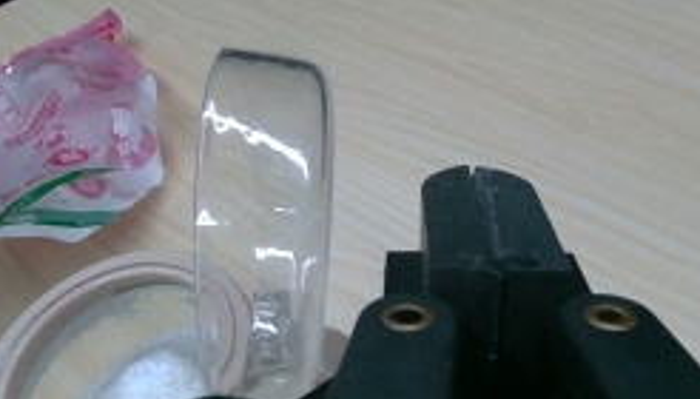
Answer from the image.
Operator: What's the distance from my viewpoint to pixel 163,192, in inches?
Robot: 14.3 inches.
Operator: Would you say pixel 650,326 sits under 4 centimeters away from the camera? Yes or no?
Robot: No.
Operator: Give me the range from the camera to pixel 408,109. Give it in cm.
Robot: 38.1 centimeters.
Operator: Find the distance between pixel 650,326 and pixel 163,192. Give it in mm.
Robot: 328 millimeters.
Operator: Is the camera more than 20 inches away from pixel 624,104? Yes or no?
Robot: No.
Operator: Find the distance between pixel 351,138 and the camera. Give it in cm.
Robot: 37.1 centimeters.
